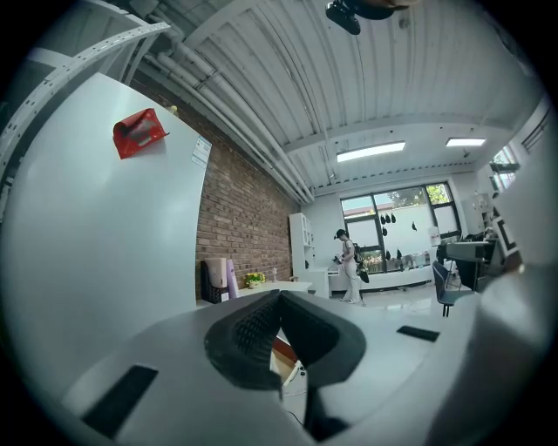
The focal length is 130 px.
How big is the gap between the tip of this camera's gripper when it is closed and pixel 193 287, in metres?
0.39

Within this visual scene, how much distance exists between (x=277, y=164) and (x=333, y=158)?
132.2 centimetres

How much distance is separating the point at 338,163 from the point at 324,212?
148.3 cm

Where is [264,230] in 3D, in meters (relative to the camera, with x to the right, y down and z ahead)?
(-0.208, 0.120, 1.996)

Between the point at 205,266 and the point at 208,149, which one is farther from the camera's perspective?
the point at 205,266

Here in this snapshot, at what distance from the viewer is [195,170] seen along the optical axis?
1.353ft

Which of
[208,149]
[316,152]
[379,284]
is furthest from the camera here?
[379,284]

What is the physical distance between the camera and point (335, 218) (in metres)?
3.63

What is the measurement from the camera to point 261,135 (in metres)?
1.88

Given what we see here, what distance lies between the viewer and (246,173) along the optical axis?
1.80 meters

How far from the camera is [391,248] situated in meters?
3.06

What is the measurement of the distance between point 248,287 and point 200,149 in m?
1.39

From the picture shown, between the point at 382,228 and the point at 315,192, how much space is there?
2.30 metres

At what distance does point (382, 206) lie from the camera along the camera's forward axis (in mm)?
3355

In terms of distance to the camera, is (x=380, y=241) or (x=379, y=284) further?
(x=380, y=241)

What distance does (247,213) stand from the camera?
1.68 metres

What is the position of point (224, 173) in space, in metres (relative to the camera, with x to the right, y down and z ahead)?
(-0.619, -0.565, 1.407)

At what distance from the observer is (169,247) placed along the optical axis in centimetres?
30.5

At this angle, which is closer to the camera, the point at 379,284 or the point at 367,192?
the point at 379,284

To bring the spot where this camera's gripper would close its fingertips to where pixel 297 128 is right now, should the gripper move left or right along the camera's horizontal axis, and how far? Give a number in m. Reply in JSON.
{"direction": "right", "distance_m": 0.314}

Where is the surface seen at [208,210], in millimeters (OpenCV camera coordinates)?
(-656, -116, 1159)

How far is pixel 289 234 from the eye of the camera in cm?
290.3

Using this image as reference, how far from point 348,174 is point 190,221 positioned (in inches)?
150.26

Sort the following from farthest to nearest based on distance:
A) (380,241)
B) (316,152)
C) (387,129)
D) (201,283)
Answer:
(380,241), (316,152), (387,129), (201,283)

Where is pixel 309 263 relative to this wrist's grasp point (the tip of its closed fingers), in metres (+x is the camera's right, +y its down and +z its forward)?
(0.770, 0.983, 3.089)

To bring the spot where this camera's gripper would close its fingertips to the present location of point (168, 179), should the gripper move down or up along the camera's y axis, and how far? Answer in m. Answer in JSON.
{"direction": "up", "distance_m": 0.182}

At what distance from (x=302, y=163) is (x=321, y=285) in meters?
2.60
